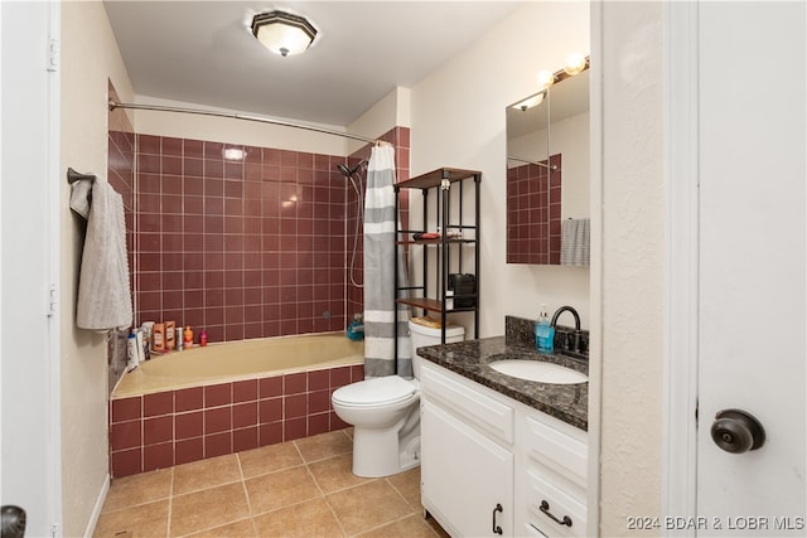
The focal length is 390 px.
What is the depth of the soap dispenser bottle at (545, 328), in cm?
177.1
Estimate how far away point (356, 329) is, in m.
3.418
